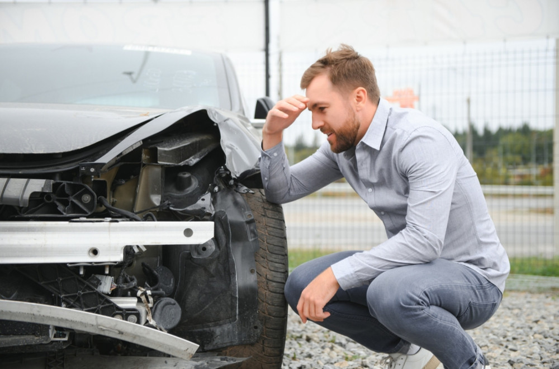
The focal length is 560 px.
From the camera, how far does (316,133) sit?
5.93m

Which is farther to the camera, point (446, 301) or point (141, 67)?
point (141, 67)

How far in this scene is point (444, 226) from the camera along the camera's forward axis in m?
2.12

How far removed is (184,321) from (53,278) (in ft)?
1.74

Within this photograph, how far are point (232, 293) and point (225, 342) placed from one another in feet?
0.63

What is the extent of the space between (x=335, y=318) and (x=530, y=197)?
16.1ft

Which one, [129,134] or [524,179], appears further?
[524,179]

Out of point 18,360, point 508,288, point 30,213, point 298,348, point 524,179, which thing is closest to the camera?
point 30,213

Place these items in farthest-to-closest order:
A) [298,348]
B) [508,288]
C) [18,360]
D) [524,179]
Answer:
[524,179] → [508,288] → [298,348] → [18,360]

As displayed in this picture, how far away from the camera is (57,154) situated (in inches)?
71.1

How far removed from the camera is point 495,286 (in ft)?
7.48

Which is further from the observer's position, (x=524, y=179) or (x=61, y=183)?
(x=524, y=179)

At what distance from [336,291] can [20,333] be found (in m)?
1.20

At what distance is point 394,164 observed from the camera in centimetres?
230

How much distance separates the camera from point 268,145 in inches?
100

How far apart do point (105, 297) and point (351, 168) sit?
125 cm

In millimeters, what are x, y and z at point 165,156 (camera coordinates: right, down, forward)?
(-399, -97, 1950)

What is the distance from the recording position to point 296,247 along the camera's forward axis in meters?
6.96

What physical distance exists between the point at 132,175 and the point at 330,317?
1.10 m

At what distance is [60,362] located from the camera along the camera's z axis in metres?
2.14

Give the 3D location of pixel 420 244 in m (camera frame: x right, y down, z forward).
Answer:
(0.54, 0.23, 2.12)

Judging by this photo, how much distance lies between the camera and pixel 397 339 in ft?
8.20

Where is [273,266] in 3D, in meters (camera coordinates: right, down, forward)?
(-0.02, 0.33, 2.26)
